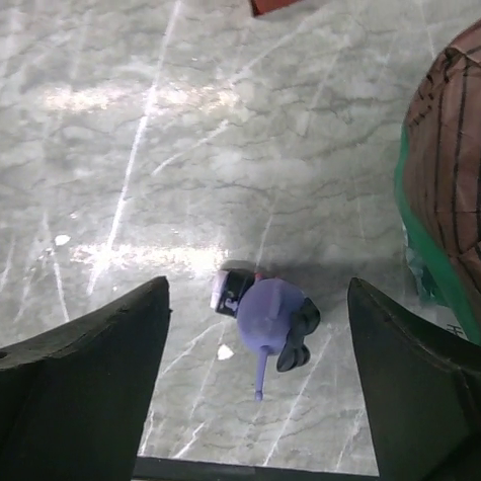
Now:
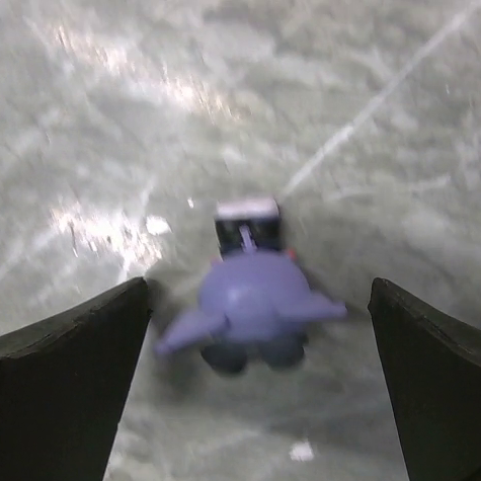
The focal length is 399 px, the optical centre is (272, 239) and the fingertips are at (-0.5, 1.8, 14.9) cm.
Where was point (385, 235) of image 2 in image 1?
[203, 181]
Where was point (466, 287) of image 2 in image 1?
[278, 193]
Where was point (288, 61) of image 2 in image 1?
[83, 93]
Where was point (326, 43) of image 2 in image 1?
[100, 68]
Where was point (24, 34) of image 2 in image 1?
out of view
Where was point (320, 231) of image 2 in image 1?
[160, 198]
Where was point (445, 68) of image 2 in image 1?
[185, 44]
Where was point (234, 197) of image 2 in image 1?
[96, 199]
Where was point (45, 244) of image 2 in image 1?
[5, 280]
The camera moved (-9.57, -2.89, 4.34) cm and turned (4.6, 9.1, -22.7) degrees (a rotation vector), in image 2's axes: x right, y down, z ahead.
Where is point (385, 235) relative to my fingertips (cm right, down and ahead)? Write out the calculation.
Same point in image 1: (203, 181)
Lens distortion: small
With the camera's turn undone = (203, 181) rotated by (-4.6, -9.1, 22.7) degrees = (161, 176)
Shift in x = 161 - 385 = -224 px
Pixels from centre = 161 - 272 = -111 px
Depth = (focal length * move right - pixels from centre * move ahead) / shift = (399 * (-9.57) - (-111) * 4.34) / (-224) = (-3818.43 - (-481.74)) / (-224) = -3336.69 / (-224) = 14.9 cm
Right of the camera = (x - centre x) * depth / focal length = (385 - 272) * 14.9 / 399 = 4.2 cm
Down from the camera = (y - centre y) * depth / focal length = (235 - 239) * 14.9 / 399 = -0.1 cm
From the fingertips = (right, down, depth) - fingertips = (4.2, -0.1, 14.9) - (-0.5, 1.8, 14.9) = (4.7, -1.9, 0.0) cm
Is that point where the fingertips would close? no
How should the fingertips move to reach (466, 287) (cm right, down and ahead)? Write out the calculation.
Same point in image 1: (278, 193)
Lens distortion: small
With the camera's turn undone = (278, 193) rotated by (-4.6, -9.1, 22.7) degrees = (227, 218)
Shift in x = 227 - 466 = -239 px
Pixels from centre = 227 - 272 = -45 px
Depth = (focal length * move right - pixels from centre * move ahead) / shift = (399 * (-9.57) - (-45) * 4.34) / (-239) = (-3818.43 - (-195.3)) / (-239) = -3623.13 / (-239) = 15.2 cm
Right of the camera = (x - centre x) * depth / focal length = (466 - 272) * 15.2 / 399 = 7.4 cm
Down from the camera = (y - centre y) * depth / focal length = (287 - 239) * 15.2 / 399 = 1.8 cm
From the fingertips = (right, down, depth) - fingertips = (7.4, 1.8, 15.2) - (-0.5, 1.8, 14.9) = (7.9, 0.0, 0.3) cm
Is that point where the fingertips would close? no
